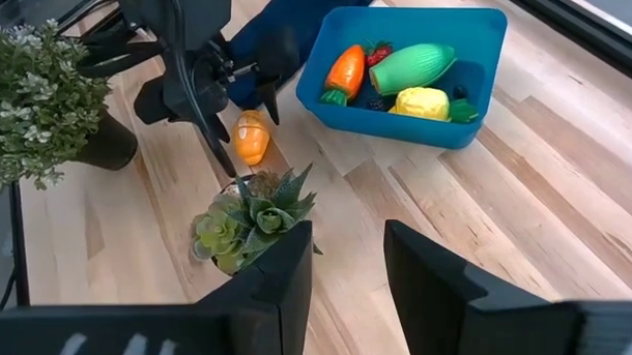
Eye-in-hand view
**Question:** how far away is point 295,275 from the camera in this shot
In centimeters, please. Digits only.
**Answer:** 7.3

**Question:** Tell me how far into the scene point 84,199 sits, measured from the camera. In centimeters, please. Digits only.
**Answer:** 50.2

**Question:** Could you estimate how far point 430,254 is from the camera? In centimeters, please. Digits only.
**Answer:** 7.9

**Question:** Between point 51,135 and point 57,245, what's closest to the camera?
**Answer:** point 51,135

**Question:** Does point 342,38 fall at a range of less than 20 centimeters from the camera?
**Answer:** no

**Question:** Say the depth of point 101,302. In centimeters, please. Digits only.
**Answer:** 42.4

